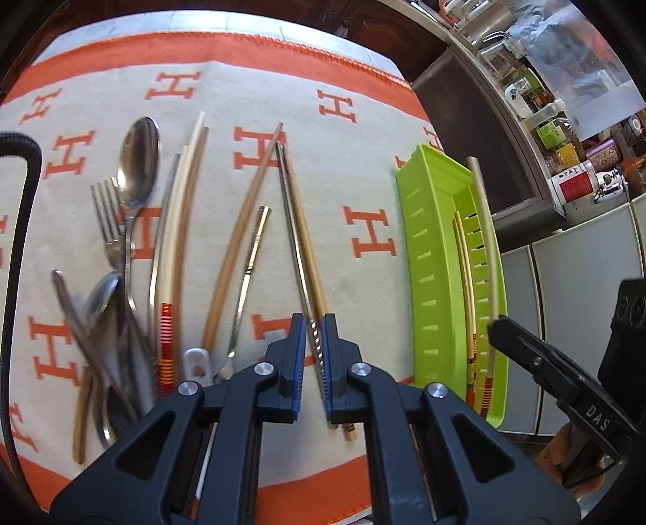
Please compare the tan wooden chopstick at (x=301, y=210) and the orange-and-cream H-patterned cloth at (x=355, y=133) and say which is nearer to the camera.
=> The tan wooden chopstick is closest.
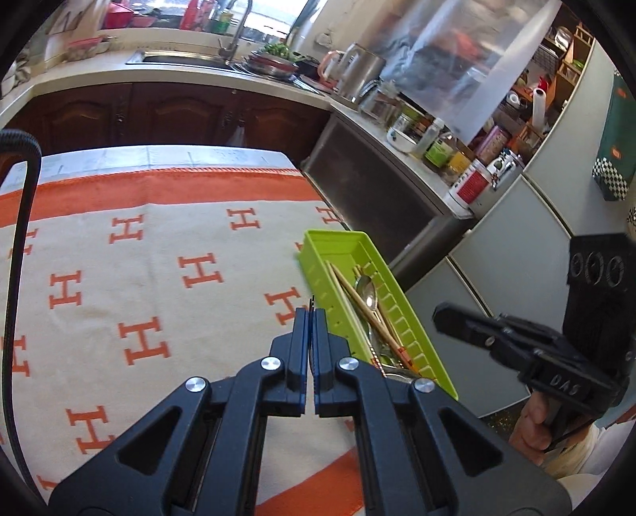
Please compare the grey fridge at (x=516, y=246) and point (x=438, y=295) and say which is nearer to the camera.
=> The grey fridge at (x=516, y=246) is closest.
